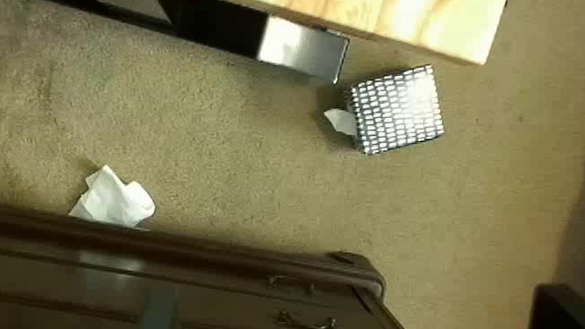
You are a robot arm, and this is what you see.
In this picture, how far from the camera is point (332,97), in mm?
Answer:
It's 1137 millimeters away.
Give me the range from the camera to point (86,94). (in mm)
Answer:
It's 1085 millimeters away.
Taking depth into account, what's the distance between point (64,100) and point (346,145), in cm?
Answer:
The distance is about 48.2 centimeters.
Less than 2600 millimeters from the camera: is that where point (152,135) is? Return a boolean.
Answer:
True
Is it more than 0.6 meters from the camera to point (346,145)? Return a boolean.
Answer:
True
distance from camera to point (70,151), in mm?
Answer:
Estimated at 1093 millimeters.
